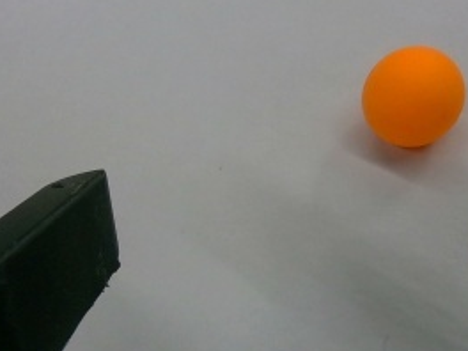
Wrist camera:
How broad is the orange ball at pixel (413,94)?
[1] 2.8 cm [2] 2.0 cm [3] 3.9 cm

3

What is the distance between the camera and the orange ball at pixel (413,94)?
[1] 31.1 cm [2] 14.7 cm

2

